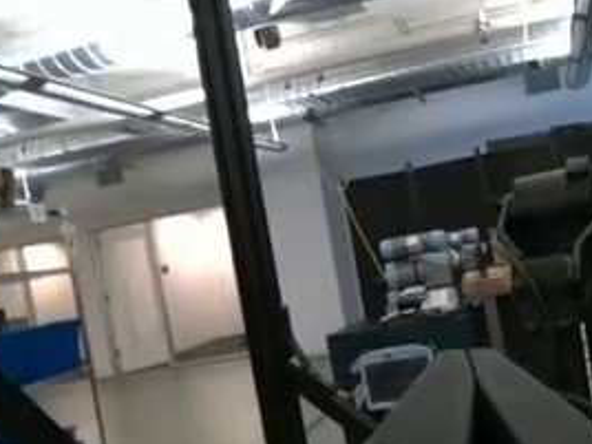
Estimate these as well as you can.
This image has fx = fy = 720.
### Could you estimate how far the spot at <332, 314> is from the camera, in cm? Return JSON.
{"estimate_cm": 487.8}

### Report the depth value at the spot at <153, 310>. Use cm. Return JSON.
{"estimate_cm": 490.1}

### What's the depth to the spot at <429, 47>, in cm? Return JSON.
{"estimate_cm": 479.3}

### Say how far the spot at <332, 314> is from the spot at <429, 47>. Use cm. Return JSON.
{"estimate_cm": 191.3}

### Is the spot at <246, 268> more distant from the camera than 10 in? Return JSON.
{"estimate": true}

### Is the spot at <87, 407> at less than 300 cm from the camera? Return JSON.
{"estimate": false}

